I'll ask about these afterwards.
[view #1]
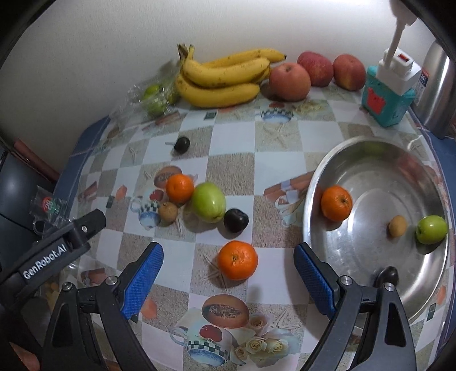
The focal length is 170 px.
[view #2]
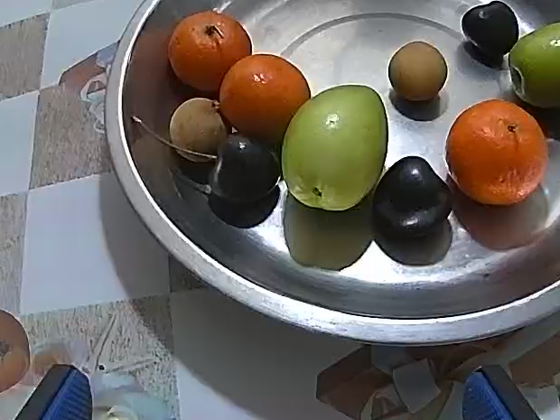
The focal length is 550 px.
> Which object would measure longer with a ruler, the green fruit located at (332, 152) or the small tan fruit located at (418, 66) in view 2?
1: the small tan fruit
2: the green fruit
2: the green fruit
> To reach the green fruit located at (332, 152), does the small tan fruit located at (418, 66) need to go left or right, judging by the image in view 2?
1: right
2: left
2: left
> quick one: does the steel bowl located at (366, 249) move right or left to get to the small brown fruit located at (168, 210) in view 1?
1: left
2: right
1: left
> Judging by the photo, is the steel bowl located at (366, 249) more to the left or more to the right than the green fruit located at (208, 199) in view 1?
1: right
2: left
1: right
